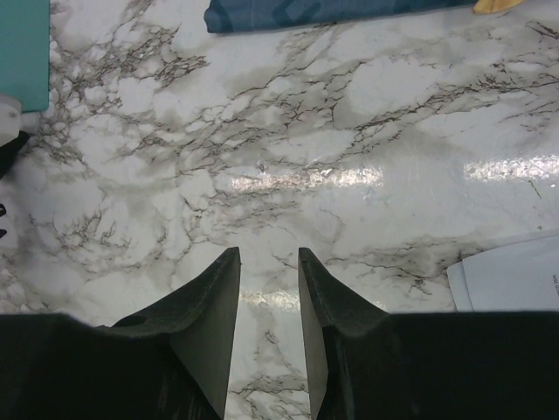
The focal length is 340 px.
Which one is farther, camera-wise: point (13, 178) or point (531, 150)?
Answer:
point (13, 178)
Tell me how far into the scene point (10, 172) sits, measured from the camera.
Answer:
48.4 cm
Camera-to-point (371, 245) range?
Answer:
26.5 cm
What's the camera depth reading for point (280, 153)?
Answer:
29.7 cm
Let me know the depth of point (207, 51).
Answer:
32.9 cm
What's the depth of point (285, 392) in this frame?
Answer:
30.0 cm
